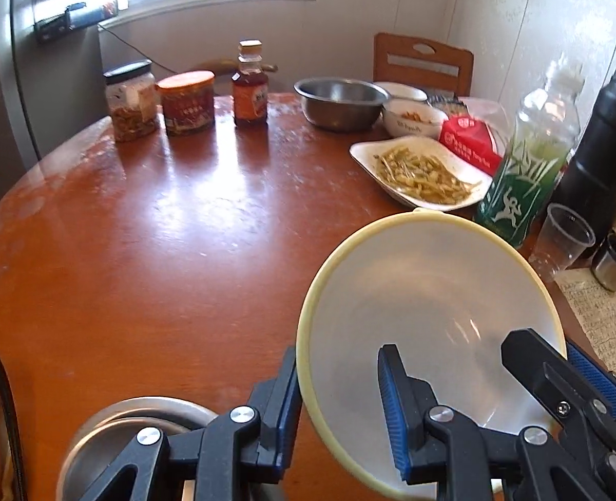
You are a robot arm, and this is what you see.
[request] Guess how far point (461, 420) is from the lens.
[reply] 2.6 inches
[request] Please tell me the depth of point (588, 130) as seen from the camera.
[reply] 9.7 inches
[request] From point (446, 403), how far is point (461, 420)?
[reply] 2.5 inches
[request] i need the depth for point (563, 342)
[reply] 3.8 inches
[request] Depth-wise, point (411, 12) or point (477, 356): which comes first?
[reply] point (477, 356)
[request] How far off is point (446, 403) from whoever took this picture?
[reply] 4.7 inches
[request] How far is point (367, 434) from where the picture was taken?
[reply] 4.1 inches
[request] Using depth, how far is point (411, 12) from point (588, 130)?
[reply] 47.0 inches
